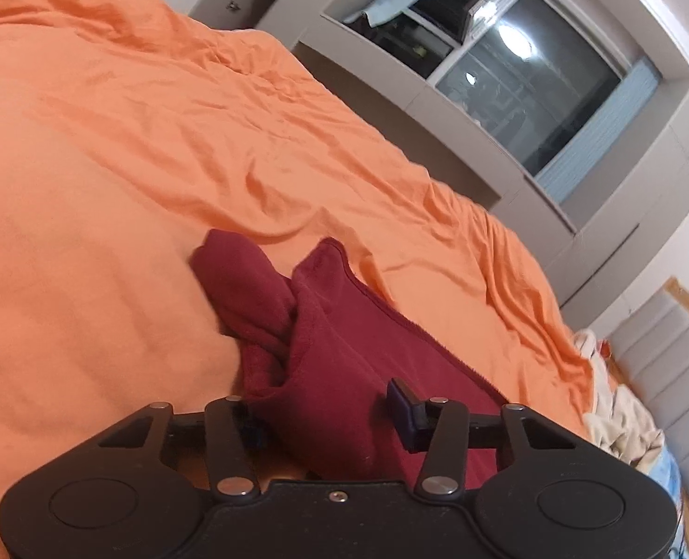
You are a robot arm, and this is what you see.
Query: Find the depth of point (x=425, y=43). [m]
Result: 2.055m.
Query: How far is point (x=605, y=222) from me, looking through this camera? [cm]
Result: It's roughly 159.0cm from the lens.
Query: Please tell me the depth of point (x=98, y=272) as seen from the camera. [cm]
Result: The camera is 10.6cm from point (x=98, y=272).
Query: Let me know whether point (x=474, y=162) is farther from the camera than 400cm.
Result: no
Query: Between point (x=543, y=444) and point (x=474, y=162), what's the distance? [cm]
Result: roughly 180.8cm
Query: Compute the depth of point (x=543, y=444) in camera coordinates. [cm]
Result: 7.8cm from the camera.
